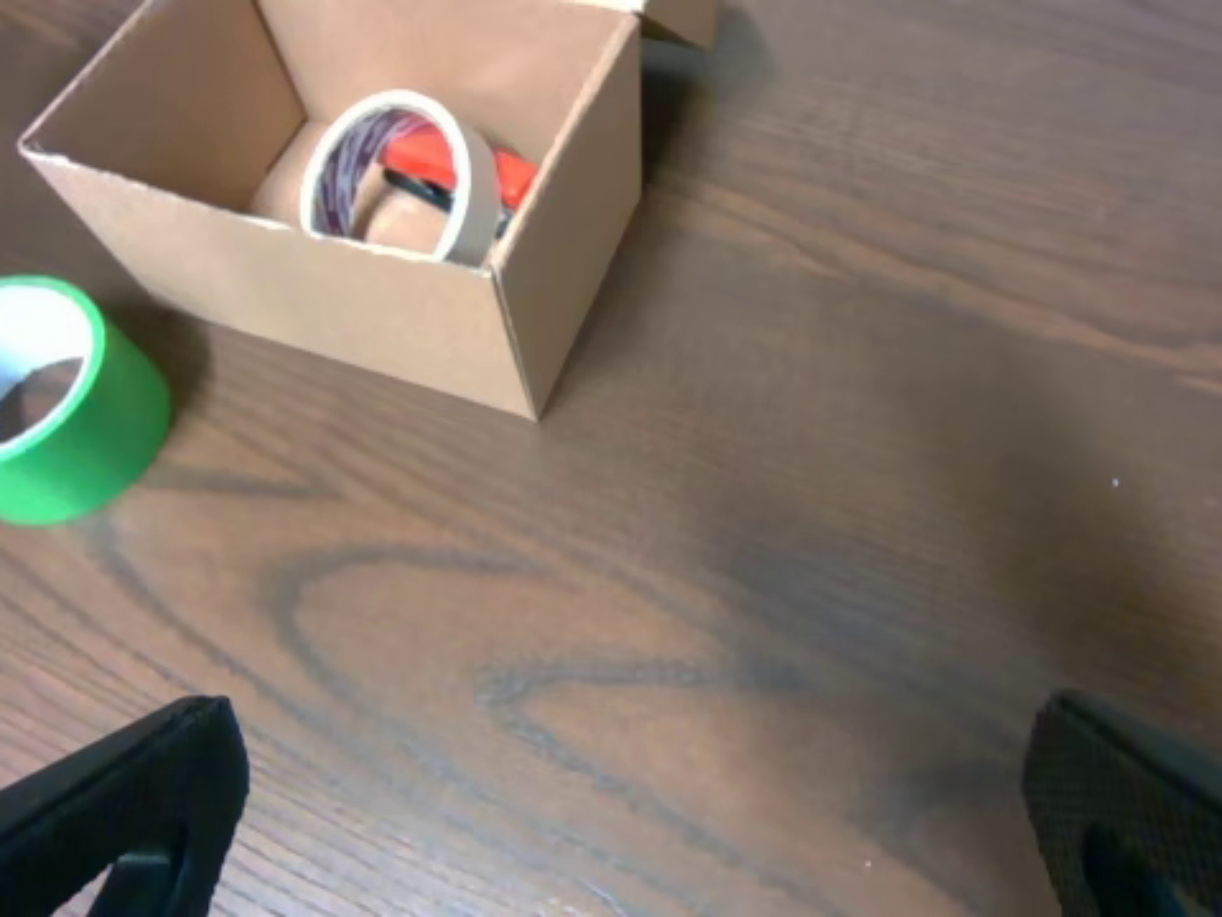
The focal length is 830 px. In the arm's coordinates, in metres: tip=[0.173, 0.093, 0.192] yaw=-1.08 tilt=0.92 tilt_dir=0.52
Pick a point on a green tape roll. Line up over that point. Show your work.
Green tape roll: pixel (21, 322)
Spot straight below the gripper: (655, 850)
Offset right in the image ≈ -0.264 m
Offset up in the image ≈ 0.196 m
Image right, in the arm's axes = (cos(yaw), sin(yaw)) = (cos(-1.08), sin(-1.08)) = (0.471, -0.882)
Image up, in the arm's axes = (-sin(yaw), cos(yaw)) = (0.882, 0.471)
Move = offset right × image right + offset up × image up = -0.264 × (0.471, -0.882) + 0.196 × (0.882, 0.471) = (0.049, 0.325) m
New position = tip + move = (0.173, 0.093) + (0.049, 0.325) = (0.222, 0.418) m
Length of the move = √(0.049² + 0.325²) = 0.329 m
Already lined up (within 0.02 m)? 0.329 ≥ 0.02, so no
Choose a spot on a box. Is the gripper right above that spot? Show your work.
Box: pixel (169, 143)
Spot straight below the gripper: (655, 850)
Offset right in the image ≈ -0.206 m
Offset up in the image ≈ 0.271 m
Image right, in the arm's axes = (cos(yaw), sin(yaw)) = (cos(-1.08), sin(-1.08)) = (0.471, -0.882)
Image up, in the arm's axes = (-sin(yaw), cos(yaw)) = (0.882, 0.471)
Move = offset right × image right + offset up × image up = -0.206 × (0.471, -0.882) + 0.271 × (0.882, 0.471) = (0.142, 0.309) m
New position = tip + move = (0.173, 0.093) + (0.142, 0.309) = (0.315, 0.402) m
Length of the move = √(0.142² + 0.309²) = 0.340 m
Lined up (within 0.02 m)? 0.340 ≥ 0.02, so no
